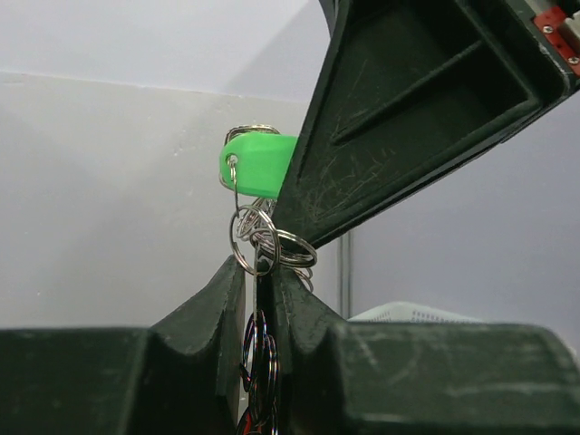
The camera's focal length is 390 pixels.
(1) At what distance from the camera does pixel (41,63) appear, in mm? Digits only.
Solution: 584
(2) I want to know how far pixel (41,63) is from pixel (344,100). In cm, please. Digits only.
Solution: 65.0
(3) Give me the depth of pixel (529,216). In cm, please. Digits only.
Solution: 72.4
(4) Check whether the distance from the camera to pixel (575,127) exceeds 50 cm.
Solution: Yes.
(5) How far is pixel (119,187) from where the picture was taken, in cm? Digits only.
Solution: 67.3
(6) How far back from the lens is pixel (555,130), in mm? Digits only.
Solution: 685
